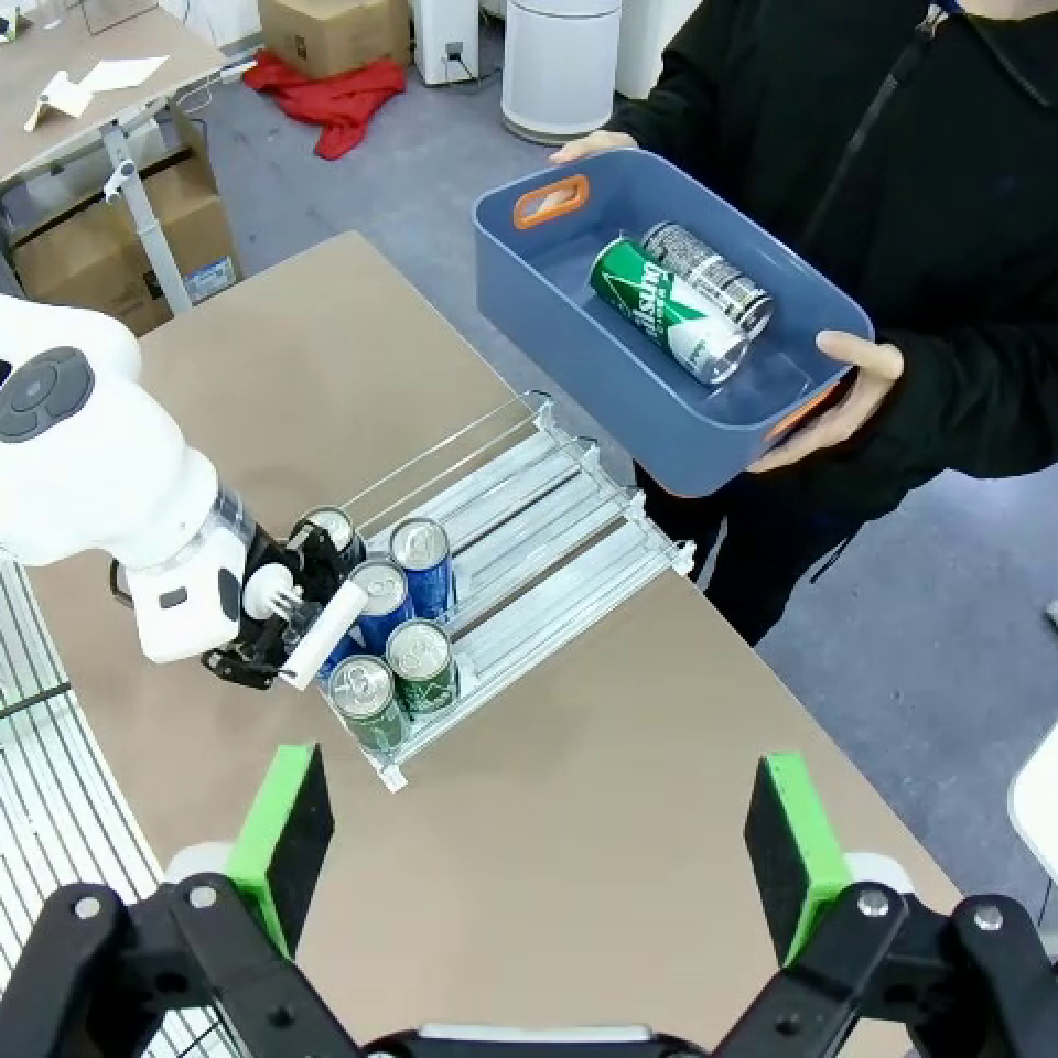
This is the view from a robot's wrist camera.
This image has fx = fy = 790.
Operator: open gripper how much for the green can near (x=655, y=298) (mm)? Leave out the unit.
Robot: 52
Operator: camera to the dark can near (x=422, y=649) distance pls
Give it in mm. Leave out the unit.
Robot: 618
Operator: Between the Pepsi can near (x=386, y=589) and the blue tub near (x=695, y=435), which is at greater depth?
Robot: Pepsi can
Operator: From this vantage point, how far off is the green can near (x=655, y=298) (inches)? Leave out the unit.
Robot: 22.7
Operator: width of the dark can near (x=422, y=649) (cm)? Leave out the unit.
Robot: 4.8
